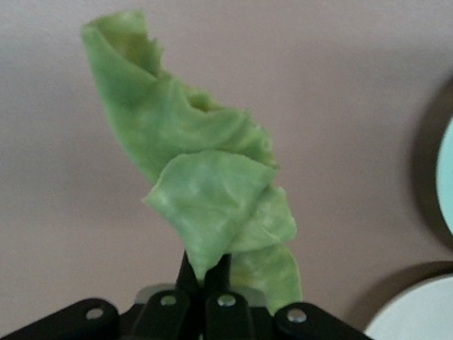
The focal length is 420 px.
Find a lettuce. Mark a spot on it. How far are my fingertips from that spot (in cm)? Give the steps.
Where the fingertips would meet: pixel (207, 280), depth ≈ 16.4 cm
Lettuce: pixel (203, 152), depth ≈ 13.1 cm
Forward = object depth − fingertip depth = 13.1 − 16.4 = -3.3 cm
Right of the fingertips ≈ 0.1 cm
Down from the fingertips ≈ -5.3 cm
Straight-line distance = √(forward² + right² + down²) = √((-3.3)² + 0.1² + (-5.3)²) = 6.2 cm
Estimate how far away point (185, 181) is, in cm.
12.9
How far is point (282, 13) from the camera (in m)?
0.328
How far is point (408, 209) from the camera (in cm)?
35.9
